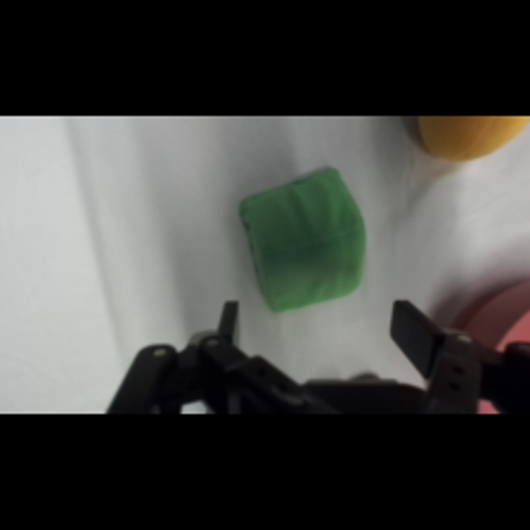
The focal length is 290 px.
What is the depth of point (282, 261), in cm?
19.8
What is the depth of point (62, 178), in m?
0.217
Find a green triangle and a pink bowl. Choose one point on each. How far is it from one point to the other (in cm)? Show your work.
Green triangle: at (304, 237), depth ≈ 19.7 cm
Pink bowl: at (512, 332), depth ≈ 18.7 cm
Gap in the image plane ≈ 14.9 cm
Depth gap = 19.7 − 18.7 = 1.0 cm
Distance = √(gap in the image plane² + depth gap²) = √(14.9² + 1.0²) = 14.9 cm
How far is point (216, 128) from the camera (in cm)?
21.6
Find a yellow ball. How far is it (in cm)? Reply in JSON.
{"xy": [474, 133], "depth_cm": 17.9}
